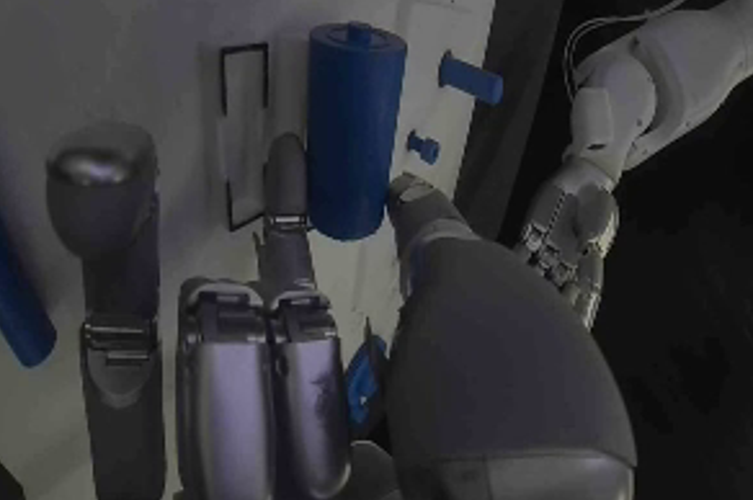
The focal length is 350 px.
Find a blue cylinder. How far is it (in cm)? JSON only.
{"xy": [357, 73], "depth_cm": 10.9}
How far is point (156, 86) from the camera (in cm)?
9.7
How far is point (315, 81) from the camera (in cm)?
11.6
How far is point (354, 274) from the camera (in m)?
0.245
